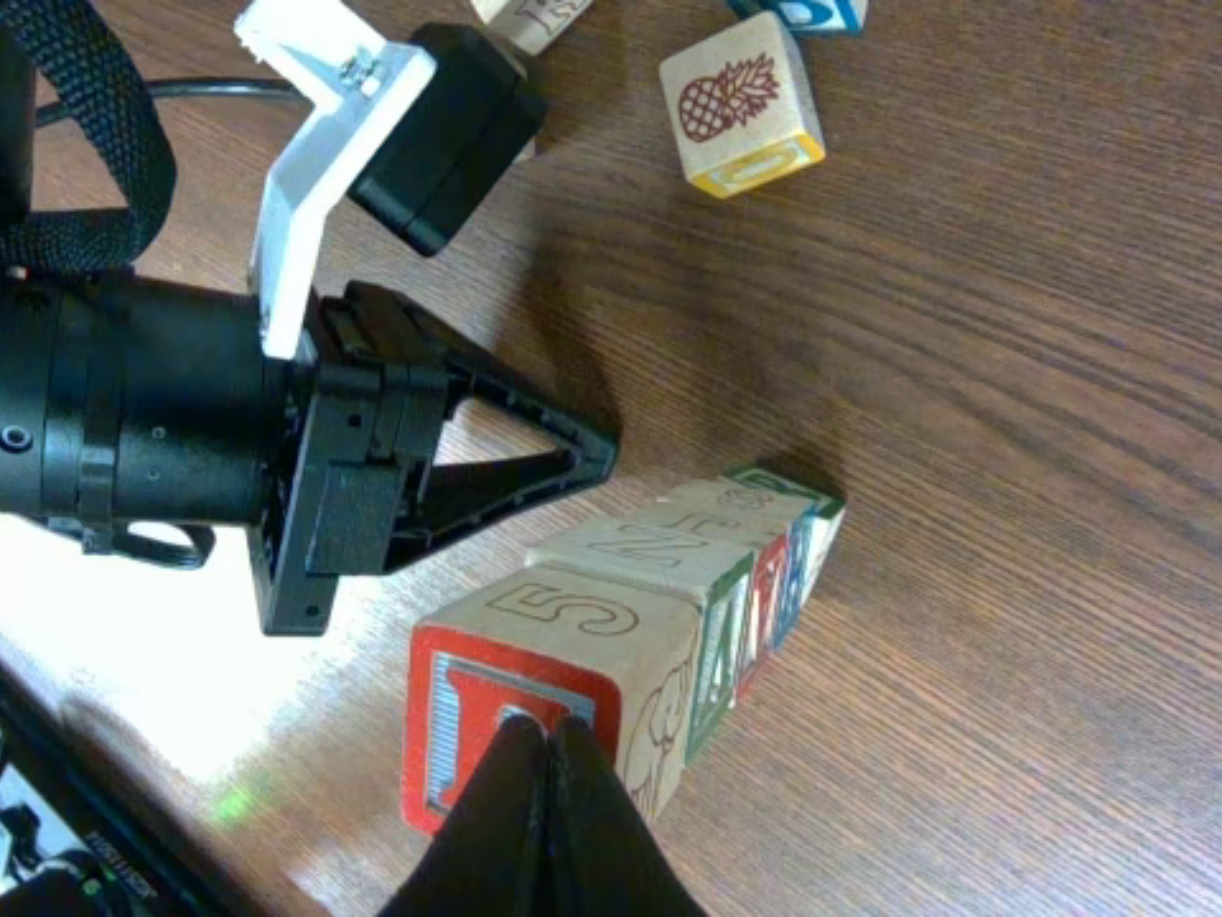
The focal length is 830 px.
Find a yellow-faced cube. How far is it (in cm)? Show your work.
Pixel: (744, 118)
Endpoints: (672, 129), (808, 84)
Size in pixels = √((808 - 672)² + (129 - 84)²) = 143 px
Real size ≈ 3.4 cm
Distance = focal length · real size / size in pixels = 830 · 3.4 / 143 = 19.7 cm
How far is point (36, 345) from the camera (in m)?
0.165
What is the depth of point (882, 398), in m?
0.217
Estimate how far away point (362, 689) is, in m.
0.314
